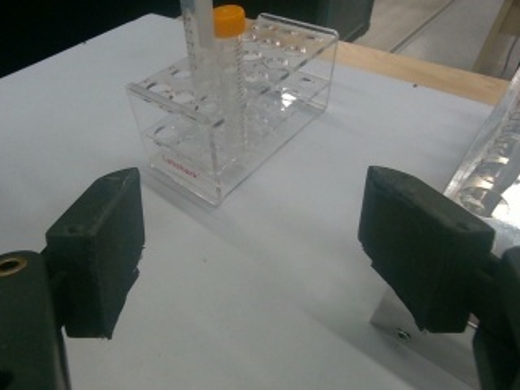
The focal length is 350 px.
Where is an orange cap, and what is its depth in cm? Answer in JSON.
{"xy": [226, 26], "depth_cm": 19.5}
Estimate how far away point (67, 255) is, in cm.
7.0
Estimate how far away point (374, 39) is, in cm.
200.5
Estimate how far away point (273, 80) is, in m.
0.245
